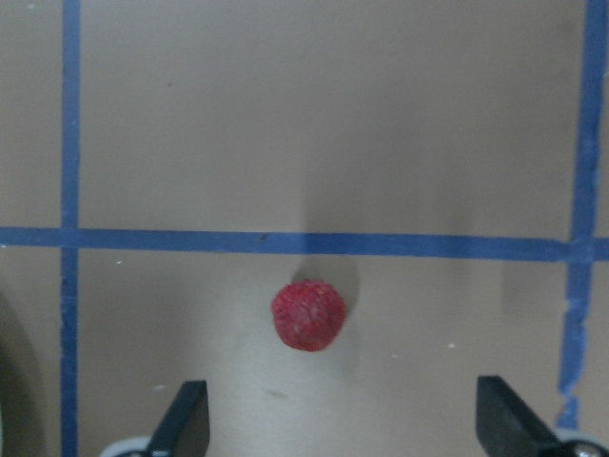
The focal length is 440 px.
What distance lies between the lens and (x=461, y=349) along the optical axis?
19.3 cm

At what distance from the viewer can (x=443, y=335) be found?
19.4 centimetres

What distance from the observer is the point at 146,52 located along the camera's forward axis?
210 millimetres

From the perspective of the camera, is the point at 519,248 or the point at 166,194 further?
the point at 166,194

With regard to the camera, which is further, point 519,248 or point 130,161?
point 130,161

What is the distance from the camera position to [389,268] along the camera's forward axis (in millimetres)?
196

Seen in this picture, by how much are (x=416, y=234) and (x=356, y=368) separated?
6.7 cm

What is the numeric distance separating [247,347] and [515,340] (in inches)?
4.69

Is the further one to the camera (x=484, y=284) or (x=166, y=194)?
(x=166, y=194)

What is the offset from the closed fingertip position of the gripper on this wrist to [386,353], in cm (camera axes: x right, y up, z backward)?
(2.4, 0.2, -3.8)

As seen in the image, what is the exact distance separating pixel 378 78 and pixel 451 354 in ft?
0.411

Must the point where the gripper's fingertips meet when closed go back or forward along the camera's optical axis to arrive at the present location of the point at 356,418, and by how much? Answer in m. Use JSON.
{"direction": "forward", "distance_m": 0.042}

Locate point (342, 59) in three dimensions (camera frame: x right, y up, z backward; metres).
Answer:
(0.016, 0.075, -0.195)

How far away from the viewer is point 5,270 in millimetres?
227

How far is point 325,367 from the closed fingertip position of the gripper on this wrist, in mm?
43

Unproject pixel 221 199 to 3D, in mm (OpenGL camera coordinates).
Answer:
(-40, 14, -207)

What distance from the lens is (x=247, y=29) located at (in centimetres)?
20.1

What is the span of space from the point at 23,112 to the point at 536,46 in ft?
0.794

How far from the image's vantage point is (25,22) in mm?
219

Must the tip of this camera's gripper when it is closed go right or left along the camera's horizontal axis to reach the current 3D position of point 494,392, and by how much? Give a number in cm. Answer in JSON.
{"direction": "right", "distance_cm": 4.4}

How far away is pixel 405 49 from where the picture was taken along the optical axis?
191 millimetres

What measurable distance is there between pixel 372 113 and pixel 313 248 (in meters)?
0.065

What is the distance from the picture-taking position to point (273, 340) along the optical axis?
0.207m

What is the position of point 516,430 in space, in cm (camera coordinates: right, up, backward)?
(5.6, -5.3, -11.7)

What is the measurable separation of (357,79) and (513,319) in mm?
124
